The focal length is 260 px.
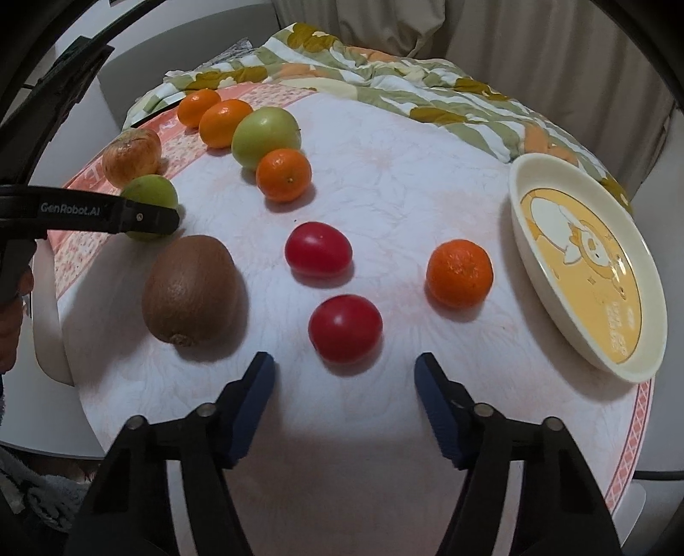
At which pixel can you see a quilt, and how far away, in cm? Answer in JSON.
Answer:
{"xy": [385, 73], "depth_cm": 63.6}

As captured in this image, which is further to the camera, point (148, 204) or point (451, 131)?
point (451, 131)

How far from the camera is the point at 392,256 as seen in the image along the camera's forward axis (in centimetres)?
13.7

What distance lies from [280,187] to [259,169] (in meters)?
0.02

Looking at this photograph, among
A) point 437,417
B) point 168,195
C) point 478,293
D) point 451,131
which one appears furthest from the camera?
point 451,131

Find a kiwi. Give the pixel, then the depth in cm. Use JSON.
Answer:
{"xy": [193, 289], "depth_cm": 9.7}

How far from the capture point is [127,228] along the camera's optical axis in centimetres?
11.7

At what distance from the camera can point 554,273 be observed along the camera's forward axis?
4.90 inches

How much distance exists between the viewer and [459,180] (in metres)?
0.17

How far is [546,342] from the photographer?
11.1 centimetres

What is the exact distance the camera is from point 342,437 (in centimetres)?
9.8

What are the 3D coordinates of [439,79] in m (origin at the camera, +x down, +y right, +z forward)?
(-0.783, 0.357, 0.682)

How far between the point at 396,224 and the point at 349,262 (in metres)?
0.04

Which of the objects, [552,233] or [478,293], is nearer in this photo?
[478,293]

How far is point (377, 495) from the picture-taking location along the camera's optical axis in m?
0.09

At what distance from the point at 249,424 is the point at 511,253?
16.5cm

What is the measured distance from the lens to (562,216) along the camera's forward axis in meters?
0.15

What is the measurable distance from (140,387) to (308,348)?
3.92 inches

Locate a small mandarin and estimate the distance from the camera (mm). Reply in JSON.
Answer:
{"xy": [460, 274], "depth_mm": 104}

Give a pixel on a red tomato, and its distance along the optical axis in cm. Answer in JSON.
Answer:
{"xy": [346, 327], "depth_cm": 9.7}

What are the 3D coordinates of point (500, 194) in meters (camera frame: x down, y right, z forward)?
(-0.073, 0.119, 0.163)
